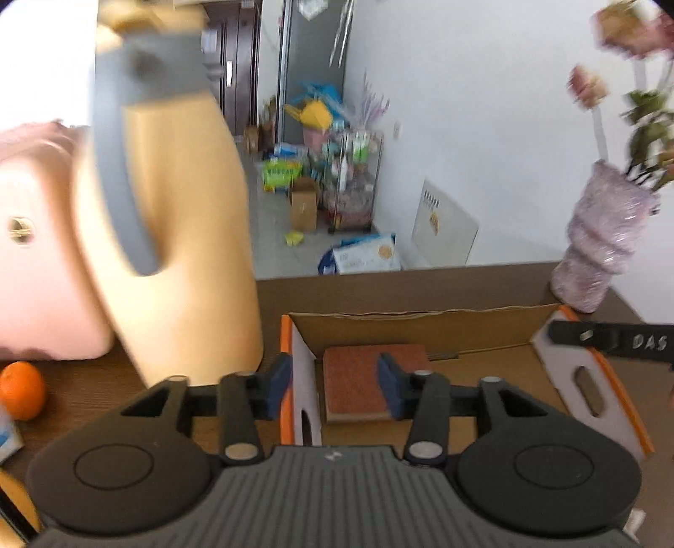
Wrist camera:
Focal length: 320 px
range delta the surface at (351,95) minus the surface at (423,296) (millimetres) = 1768
range delta the surface at (569,265) minus the surface at (99,175) (millimetres) = 323
range delta the surface at (336,386) minus the surface at (209,124) (millimetres) = 91
the surface at (320,505) depth (from camera) (millimetres) = 43
